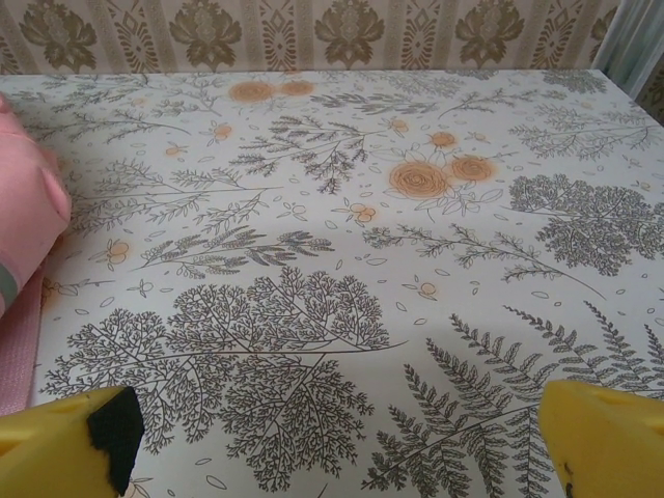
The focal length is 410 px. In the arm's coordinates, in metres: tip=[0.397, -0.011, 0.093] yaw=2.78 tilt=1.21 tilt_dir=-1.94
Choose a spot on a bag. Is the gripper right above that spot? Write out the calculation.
Bag: pixel (26, 208)
Going straight down, the gripper lands at: (339, 493)
Offset right in the image ≈ -0.145 m
Offset up in the image ≈ 0.108 m
Image right, in the arm's axes = (cos(yaw), sin(yaw)) = (cos(2.78), sin(2.78)) = (-0.935, 0.354)
Image up, in the arm's axes = (-sin(yaw), cos(yaw)) = (-0.354, -0.935)
Move = offset right * image right + offset up * image up = -0.145 * (-0.935, 0.354) + 0.108 * (-0.354, -0.935) = (0.097, -0.152) m
Target = tip + move = (0.397, -0.011) + (0.097, -0.152) = (0.494, -0.163) m
Distance to move = sqrt(0.097^2 + (-0.152)^2) = 0.180 m
Lined up (within 0.02 m)? 0.180 >= 0.02, so no
